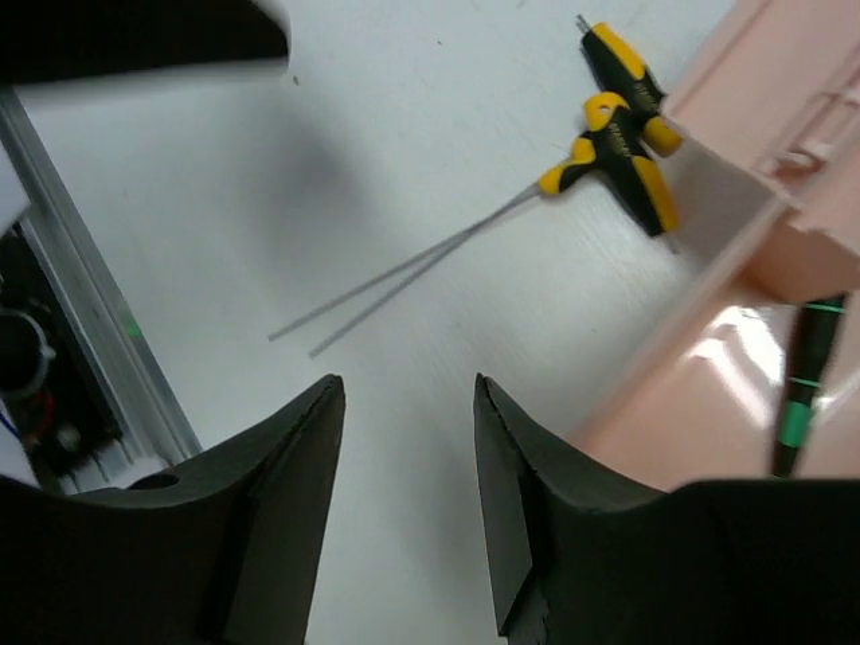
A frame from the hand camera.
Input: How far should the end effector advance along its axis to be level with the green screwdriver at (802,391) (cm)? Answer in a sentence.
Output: The gripper's remaining advance to be level with the green screwdriver at (802,391) is 5.1 cm.
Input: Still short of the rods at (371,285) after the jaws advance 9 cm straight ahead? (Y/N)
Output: Y
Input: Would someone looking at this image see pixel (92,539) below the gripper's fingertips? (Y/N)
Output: Y.
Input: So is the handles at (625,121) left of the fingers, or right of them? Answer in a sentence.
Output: With respect to the fingers, the handles at (625,121) is located on the right.
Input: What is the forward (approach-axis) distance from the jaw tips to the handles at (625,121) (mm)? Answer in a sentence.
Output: Depth-wise, along the approach, the handles at (625,121) lies in front of the fingers by 163 mm.
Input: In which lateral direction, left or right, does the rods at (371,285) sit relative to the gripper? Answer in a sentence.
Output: Relative to the gripper, the rods at (371,285) is on the left.
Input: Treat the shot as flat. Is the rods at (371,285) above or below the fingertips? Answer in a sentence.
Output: In the shot, the rods at (371,285) is above the fingertips.
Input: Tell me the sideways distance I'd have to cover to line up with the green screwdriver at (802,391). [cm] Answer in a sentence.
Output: Measured left/right from the fingertips, the green screwdriver at (802,391) sits 17.9 cm to the right.
